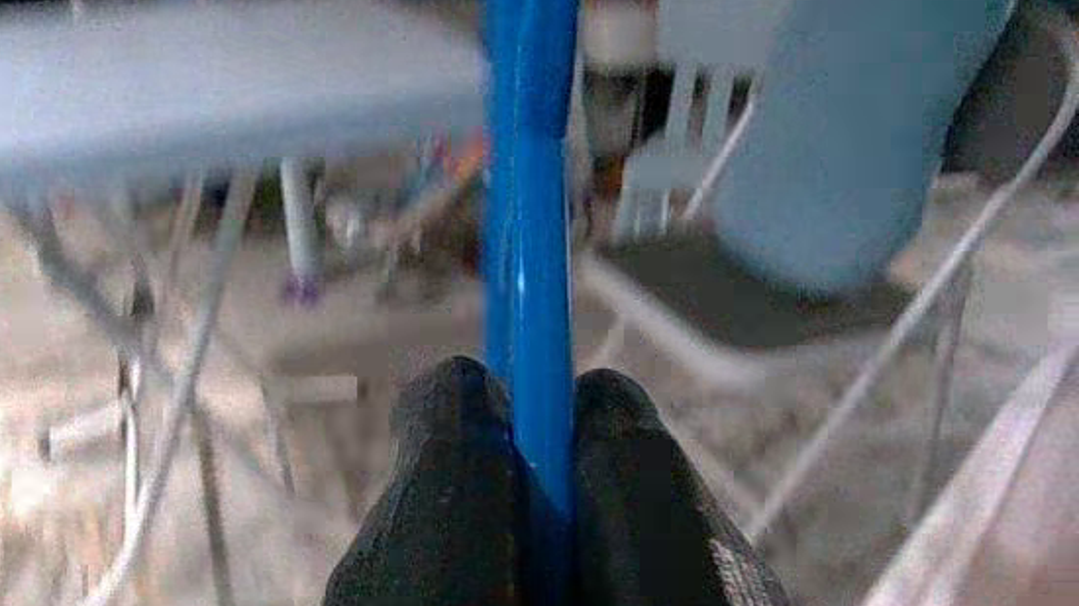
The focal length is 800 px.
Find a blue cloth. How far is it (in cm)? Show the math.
Position in the image: (885, 42)
Edges: (772, 55), (945, 129)
Apparent size = √((945 - 772)² + (129 - 55)²) = 188 px
True size ≈ 21.0 cm
Distance from the camera = focal length · true size / apparent size = 800 · 21.0 / 188 = 89.4 cm
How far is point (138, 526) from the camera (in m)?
0.939
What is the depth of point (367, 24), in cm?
89.8
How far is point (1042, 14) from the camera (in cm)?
82.7
